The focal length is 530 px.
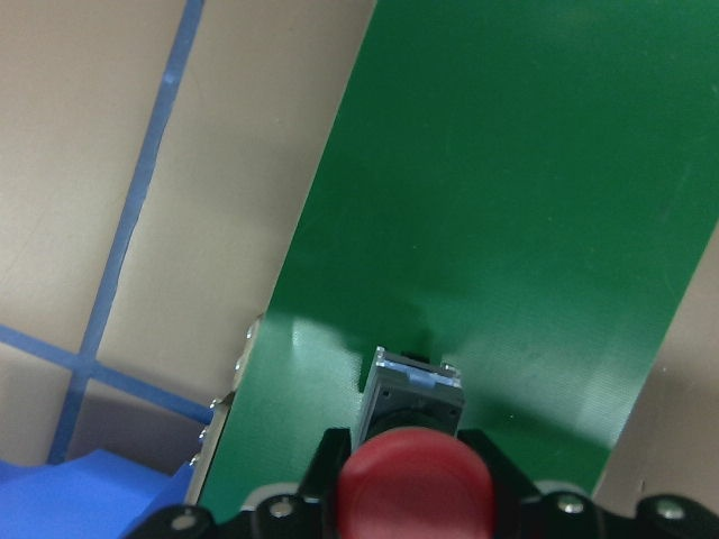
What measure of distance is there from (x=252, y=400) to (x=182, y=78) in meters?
0.17

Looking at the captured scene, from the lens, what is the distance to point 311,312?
0.21 meters

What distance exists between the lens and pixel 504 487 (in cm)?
11.6

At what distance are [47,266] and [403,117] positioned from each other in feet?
0.74

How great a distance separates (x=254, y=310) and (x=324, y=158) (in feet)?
0.40

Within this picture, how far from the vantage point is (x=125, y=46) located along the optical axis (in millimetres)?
277

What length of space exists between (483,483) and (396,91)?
0.14m

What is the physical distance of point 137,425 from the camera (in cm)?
30.7

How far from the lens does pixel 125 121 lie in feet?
0.93

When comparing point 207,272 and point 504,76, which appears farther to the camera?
point 207,272

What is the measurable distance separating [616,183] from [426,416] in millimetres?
117

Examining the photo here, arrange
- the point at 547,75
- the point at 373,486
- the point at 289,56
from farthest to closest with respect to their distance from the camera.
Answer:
1. the point at 289,56
2. the point at 547,75
3. the point at 373,486

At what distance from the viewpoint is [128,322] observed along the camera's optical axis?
29.7 cm

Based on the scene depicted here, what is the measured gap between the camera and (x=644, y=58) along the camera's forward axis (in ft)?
0.63

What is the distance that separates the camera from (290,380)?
0.687 feet

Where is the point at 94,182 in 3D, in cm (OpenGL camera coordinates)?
(-15.1, 4.8, -28.8)

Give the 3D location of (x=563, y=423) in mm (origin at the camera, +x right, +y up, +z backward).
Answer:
(77, -62, -209)

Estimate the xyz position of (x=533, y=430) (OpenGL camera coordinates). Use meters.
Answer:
(0.065, -0.064, -0.209)

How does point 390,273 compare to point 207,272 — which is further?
point 207,272

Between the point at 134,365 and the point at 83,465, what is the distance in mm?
58

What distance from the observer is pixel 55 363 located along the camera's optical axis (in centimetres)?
30.3

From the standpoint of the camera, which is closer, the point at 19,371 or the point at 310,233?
the point at 310,233

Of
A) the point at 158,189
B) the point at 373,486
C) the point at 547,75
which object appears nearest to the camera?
the point at 373,486
